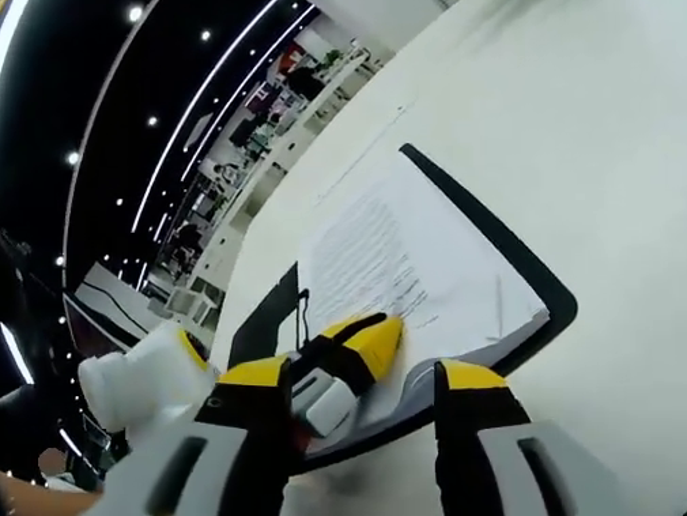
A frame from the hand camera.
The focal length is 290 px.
Checking: how far is the point at 385,55 from my camera right now? Measure in m. Answer in JSON.
=> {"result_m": 2.26}
Please report the distance between the lens and the point at 212,146. Measure in m. Answer in JSON.
=> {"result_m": 5.47}
Is the point at 502,185 more distant from the camera than 0.33 meters? Answer in JSON.
=> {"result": false}
